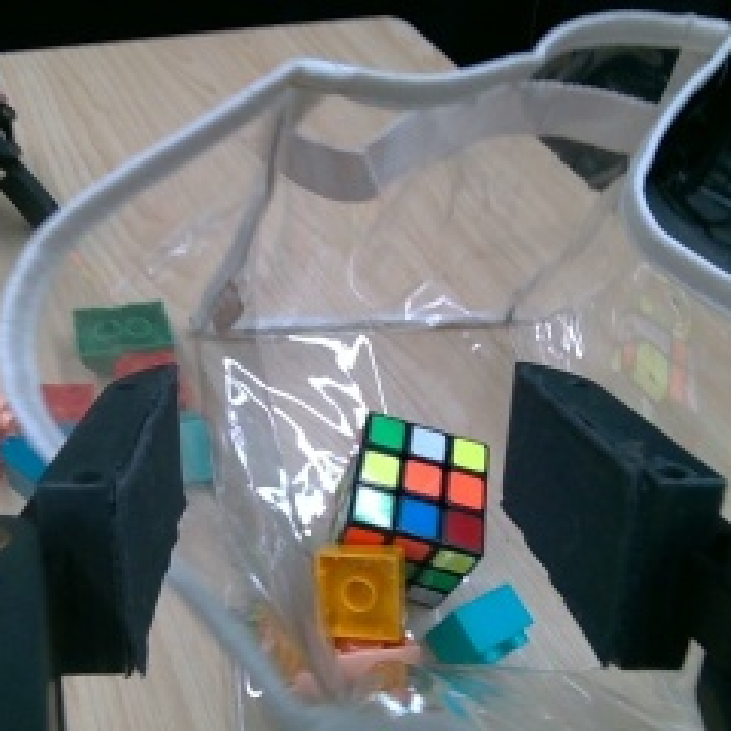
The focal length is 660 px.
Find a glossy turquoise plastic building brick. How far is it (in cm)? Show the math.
Position in the image: (479, 632)
Edge pixels: (440, 659), (521, 605)
Size in pixels = √((521 − 440)² + (659 − 605)²) = 97 px
Actual size ≈ 4.1 cm
Distance = focal length × actual size ÷ size in pixels = 660 × 4.1 ÷ 97 = 27.9 cm
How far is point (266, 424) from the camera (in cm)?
34.8
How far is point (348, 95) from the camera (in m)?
0.19
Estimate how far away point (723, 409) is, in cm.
41.0
